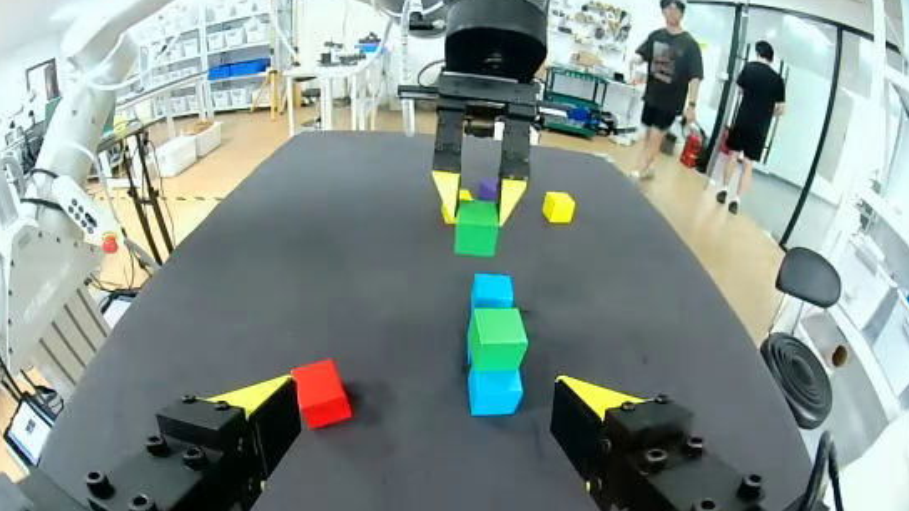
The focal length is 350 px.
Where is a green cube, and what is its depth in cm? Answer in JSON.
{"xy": [497, 336], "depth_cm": 20.4}
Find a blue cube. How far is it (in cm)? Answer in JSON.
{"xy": [497, 391], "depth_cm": 20.8}
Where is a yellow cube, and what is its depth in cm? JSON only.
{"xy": [558, 207], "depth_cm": 43.3}
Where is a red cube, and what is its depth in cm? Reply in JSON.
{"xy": [321, 394], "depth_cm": 19.2}
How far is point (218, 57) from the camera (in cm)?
353.7
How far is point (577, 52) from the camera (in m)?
3.656
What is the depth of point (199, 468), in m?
0.049
